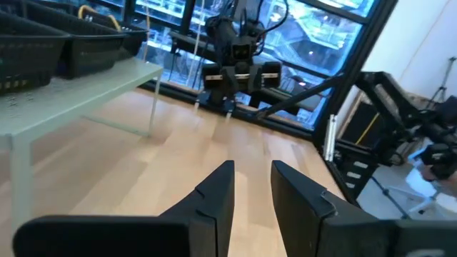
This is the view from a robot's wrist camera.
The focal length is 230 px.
> How far is it, along the gripper's heading, from the fingertips to the black basket at (32, 42)? Measure in cm. Roughly is fine. Reply in plain English.
10 cm in the pointing direction.
> Is the black basket at (32, 42) on the gripper's right or left side? Reply in plain English.
Left.
